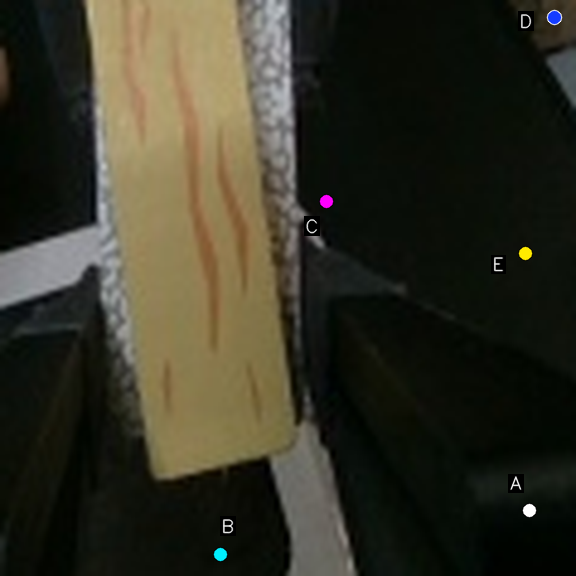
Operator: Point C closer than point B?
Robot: no
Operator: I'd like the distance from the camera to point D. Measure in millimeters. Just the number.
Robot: 1136
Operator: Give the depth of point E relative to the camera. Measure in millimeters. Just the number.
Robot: 379
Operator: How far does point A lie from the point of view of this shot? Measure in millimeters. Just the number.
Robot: 78
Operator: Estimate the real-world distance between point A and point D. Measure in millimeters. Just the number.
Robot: 1161
